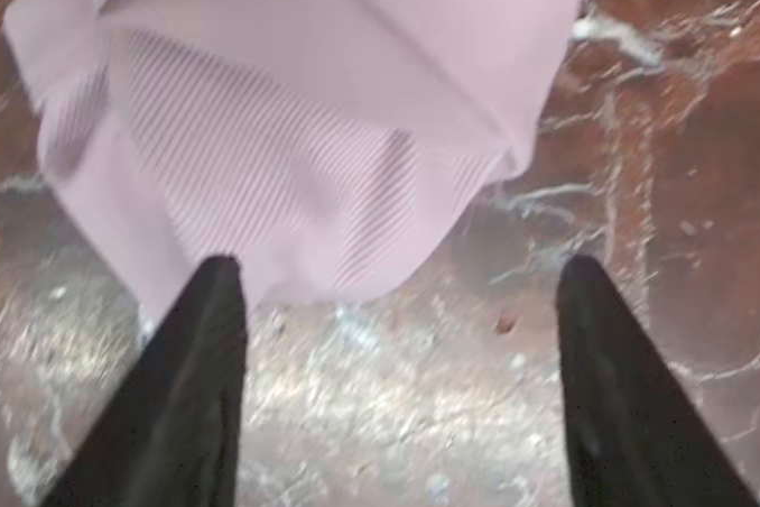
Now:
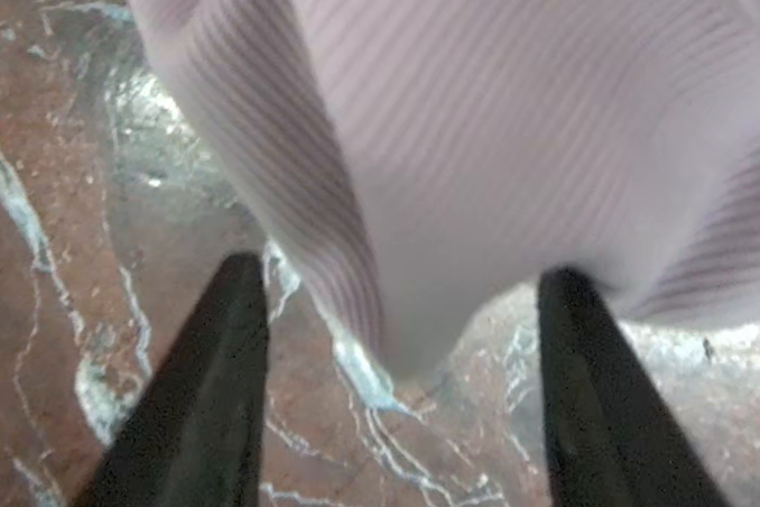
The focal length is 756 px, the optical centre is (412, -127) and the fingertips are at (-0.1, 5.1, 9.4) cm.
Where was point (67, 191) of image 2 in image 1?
out of view
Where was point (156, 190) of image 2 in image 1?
[61, 302]
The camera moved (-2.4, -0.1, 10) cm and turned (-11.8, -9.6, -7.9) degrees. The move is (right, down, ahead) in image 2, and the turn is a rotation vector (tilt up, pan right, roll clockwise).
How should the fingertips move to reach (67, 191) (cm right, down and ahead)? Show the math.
Same point in image 1: out of view, so can't triangulate
Estimated depth ≈ 13.4 cm
Right of the camera ≈ -6.1 cm
Down from the camera ≈ 5.3 cm
Offset = (right, down, depth) - fingertips = (-6.1, 5.3, 13.4) - (-0.1, 5.1, 9.4) = (-6.0, 0.2, 4.0) cm
If I closed now, would that point be between the fingertips? no
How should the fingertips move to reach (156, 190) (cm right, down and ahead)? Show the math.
Same point in image 1: (61, 302)
Lens distortion: small, but non-square pixels can throw off triangulation
Estimated depth ≈ 13.4 cm
Right of the camera ≈ -4.5 cm
Down from the camera ≈ 5.2 cm
Offset = (right, down, depth) - fingertips = (-4.5, 5.2, 13.4) - (-0.1, 5.1, 9.4) = (-4.4, 0.1, 4.0) cm
If I closed now, would that point be between the fingertips? no
